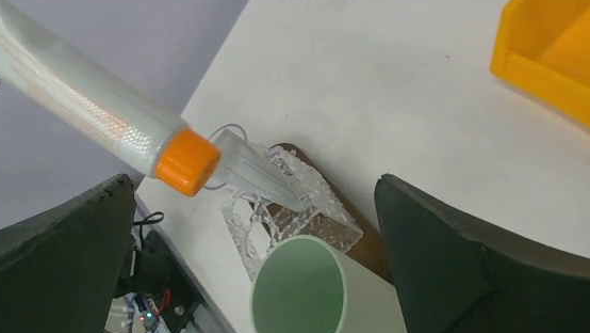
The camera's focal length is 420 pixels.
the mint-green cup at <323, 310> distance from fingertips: 255mm
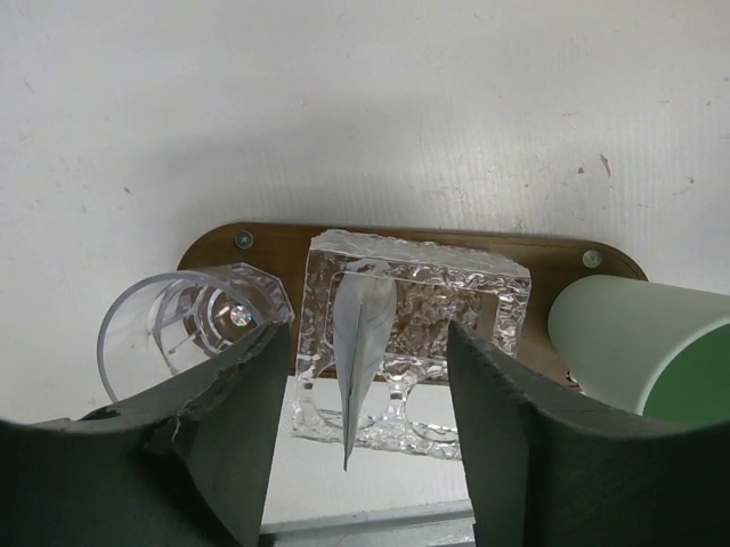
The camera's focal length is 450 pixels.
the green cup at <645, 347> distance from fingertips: 107mm
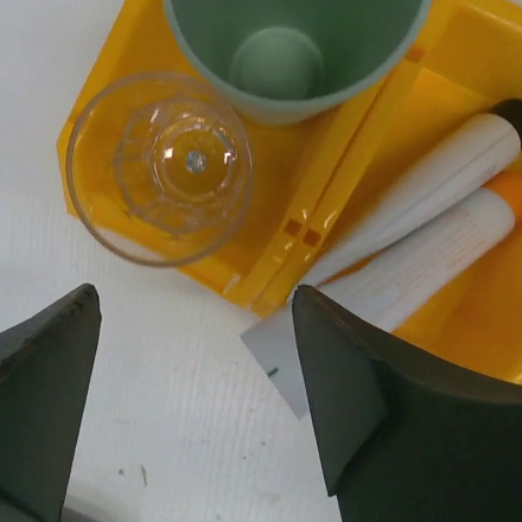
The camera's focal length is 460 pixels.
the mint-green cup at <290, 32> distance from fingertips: 188mm
